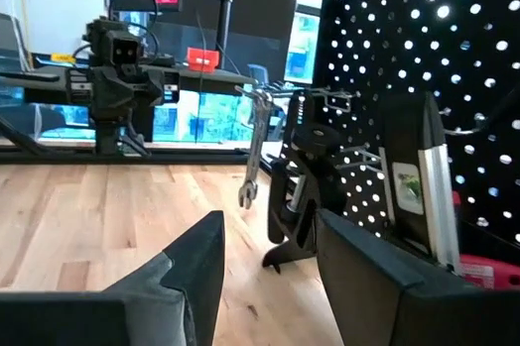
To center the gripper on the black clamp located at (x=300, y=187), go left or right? right
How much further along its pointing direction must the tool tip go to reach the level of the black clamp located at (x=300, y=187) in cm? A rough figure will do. 16cm
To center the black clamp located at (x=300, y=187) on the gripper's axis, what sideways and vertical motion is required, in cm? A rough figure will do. right 4cm; down 6cm
